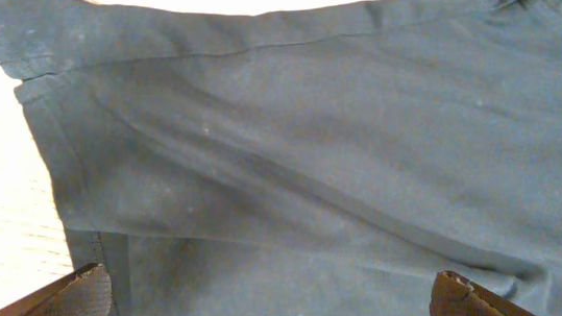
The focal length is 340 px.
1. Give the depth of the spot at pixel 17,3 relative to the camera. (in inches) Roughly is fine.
8 in.
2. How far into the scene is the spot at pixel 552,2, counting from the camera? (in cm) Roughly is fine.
27 cm.
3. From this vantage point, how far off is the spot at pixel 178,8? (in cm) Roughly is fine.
22 cm.
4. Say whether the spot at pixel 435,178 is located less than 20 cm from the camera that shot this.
No.
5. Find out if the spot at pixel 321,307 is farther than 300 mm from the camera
No.
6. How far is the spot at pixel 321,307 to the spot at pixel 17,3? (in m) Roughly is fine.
0.28 m.
